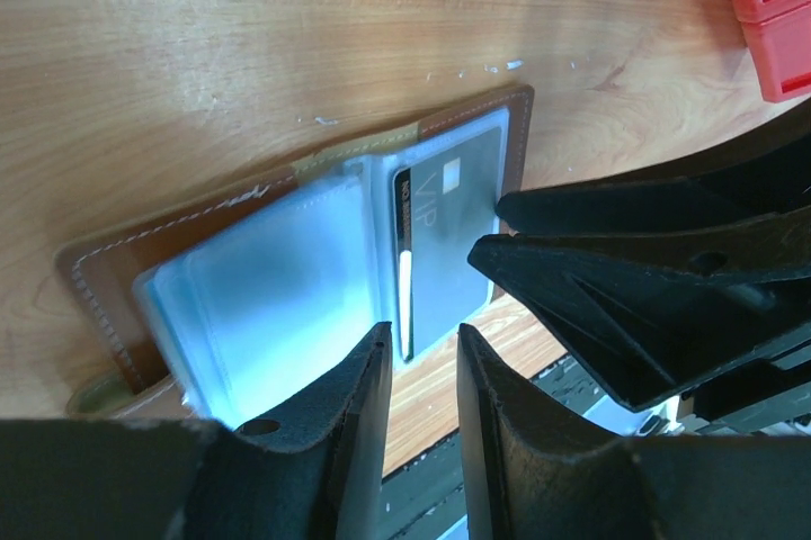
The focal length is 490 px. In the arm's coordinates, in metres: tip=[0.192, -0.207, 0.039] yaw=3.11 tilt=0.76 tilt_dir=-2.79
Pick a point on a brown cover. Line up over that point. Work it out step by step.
Brown cover: at (101, 259)
Where the gripper would land: (370, 290)
Gap right in the image ≈ -0.068 m
Gap up in the image ≈ 0.039 m
Image right, in the arm's axes = (cos(yaw), sin(yaw)) = (cos(3.11), sin(3.11)) = (-1.000, 0.032)
Image up, in the arm's axes = (-sin(yaw), cos(yaw)) = (-0.032, -1.000)
Move = gap right × image right + gap up × image up = -0.068 × (-1.000, 0.032) + 0.039 × (-0.032, -1.000) = (0.067, -0.041) m
Goal = tip + move = (0.192, -0.207) + (0.067, -0.041) = (0.259, -0.248) m
Length of the move = √(0.067² + (-0.041)²) = 0.079 m
Lined up to begin with (within 0.02 m)? 0.079 ≥ 0.02, so no
